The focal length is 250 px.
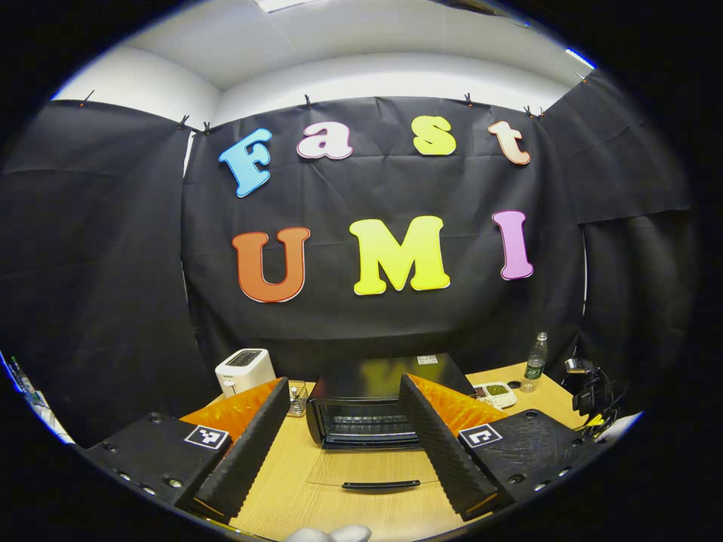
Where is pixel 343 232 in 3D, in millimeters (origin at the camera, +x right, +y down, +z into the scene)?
(-59, -149, 800)

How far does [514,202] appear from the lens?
0.764 m

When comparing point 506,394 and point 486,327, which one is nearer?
point 506,394

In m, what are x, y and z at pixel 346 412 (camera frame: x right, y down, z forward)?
(-0.030, 0.380, 0.478)

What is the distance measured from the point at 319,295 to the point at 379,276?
0.210 meters

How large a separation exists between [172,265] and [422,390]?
94.9 cm

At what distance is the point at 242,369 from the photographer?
0.526 metres

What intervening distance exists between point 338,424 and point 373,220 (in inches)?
27.16

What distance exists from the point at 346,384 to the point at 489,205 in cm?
81.6

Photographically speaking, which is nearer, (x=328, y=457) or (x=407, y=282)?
(x=328, y=457)

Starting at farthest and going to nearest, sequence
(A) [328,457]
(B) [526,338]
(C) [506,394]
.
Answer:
1. (B) [526,338]
2. (C) [506,394]
3. (A) [328,457]

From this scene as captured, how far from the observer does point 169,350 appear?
2.069 ft

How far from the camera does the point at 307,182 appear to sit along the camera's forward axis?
0.795 metres

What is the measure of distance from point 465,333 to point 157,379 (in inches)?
44.87

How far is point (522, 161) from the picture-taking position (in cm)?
76.4

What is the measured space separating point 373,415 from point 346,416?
0.213ft

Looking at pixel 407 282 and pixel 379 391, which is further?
pixel 407 282

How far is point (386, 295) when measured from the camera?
2.531 ft

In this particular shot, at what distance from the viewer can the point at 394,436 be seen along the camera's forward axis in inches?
15.37

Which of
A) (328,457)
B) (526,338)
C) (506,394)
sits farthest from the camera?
(526,338)

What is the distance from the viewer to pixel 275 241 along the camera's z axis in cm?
80.1

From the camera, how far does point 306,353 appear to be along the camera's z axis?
0.769 metres

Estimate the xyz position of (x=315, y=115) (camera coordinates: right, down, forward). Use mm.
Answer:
(-178, -732, 782)
